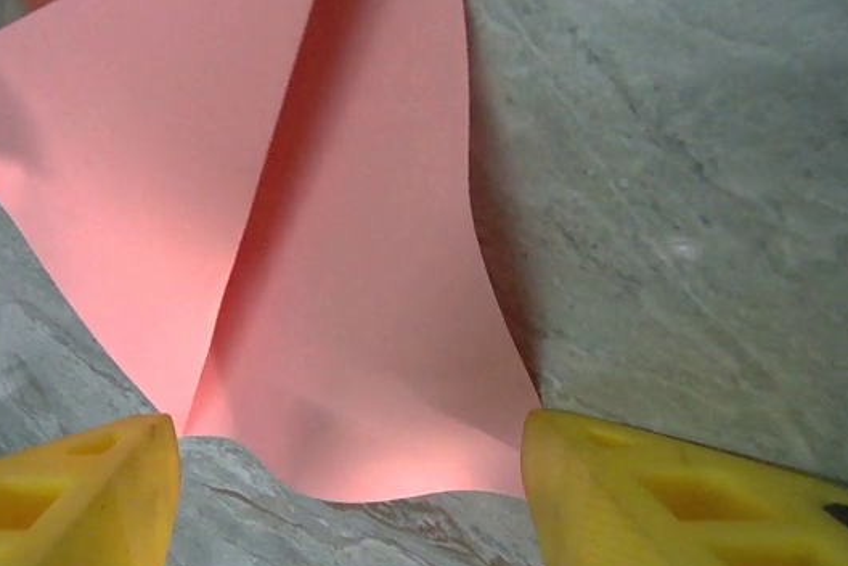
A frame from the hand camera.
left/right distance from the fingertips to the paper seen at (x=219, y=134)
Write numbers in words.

two centimetres left

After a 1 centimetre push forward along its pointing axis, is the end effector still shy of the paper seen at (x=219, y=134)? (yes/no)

yes

